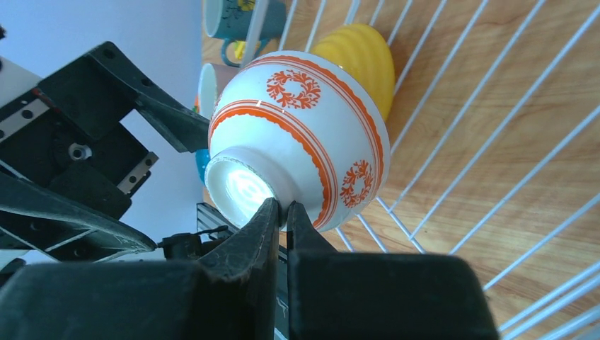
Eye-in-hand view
more remote of the surface at (315, 166) and the surface at (53, 47) - The surface at (53, 47)
real distance the surface at (260, 321) to the surface at (590, 165) - 21.2 cm
range to the surface at (158, 270) - 3.4 cm
the surface at (158, 270) ↔ the surface at (53, 47) distance - 89.2 cm
distance the surface at (36, 96) to the surface at (315, 166) - 20.0 cm
range delta the surface at (358, 14) minus the surface at (36, 96) - 12.5 cm
